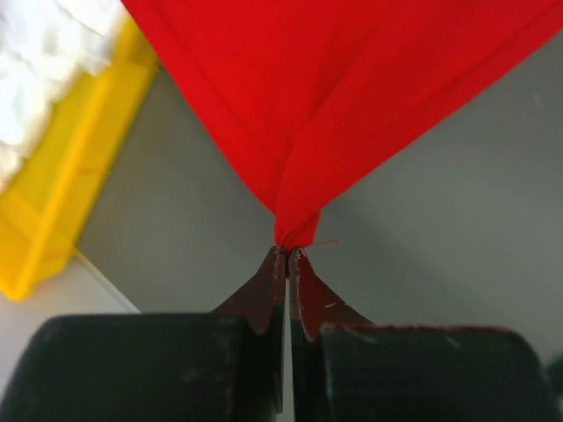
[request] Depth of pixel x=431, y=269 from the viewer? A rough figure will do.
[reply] 28 centimetres
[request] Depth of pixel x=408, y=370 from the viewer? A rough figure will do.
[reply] 3 centimetres
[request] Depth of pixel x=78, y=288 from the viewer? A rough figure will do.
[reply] 44 centimetres
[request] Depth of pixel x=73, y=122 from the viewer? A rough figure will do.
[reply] 37 centimetres
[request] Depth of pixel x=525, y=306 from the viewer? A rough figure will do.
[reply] 27 centimetres
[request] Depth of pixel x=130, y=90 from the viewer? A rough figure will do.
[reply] 32 centimetres
